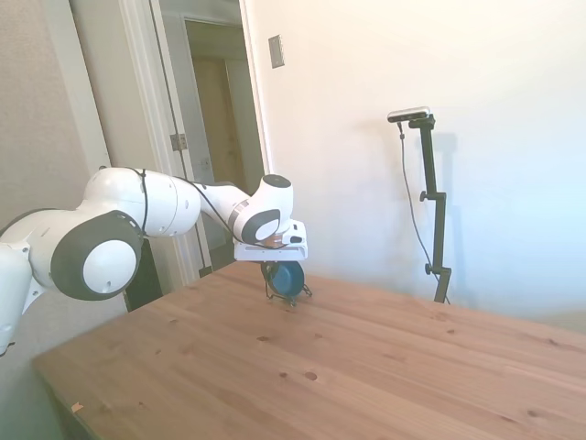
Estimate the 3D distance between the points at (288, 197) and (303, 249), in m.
0.181
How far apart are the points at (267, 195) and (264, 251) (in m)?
0.202
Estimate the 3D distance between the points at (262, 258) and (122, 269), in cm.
53.1
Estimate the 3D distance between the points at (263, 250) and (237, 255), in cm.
6.9
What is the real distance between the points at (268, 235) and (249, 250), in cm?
14.3
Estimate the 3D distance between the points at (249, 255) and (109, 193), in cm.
49.0
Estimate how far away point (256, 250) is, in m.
0.953
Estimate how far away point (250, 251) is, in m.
0.953
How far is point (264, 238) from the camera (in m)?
0.824
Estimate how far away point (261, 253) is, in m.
0.960
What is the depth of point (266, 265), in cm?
100.0
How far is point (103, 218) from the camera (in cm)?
46.6
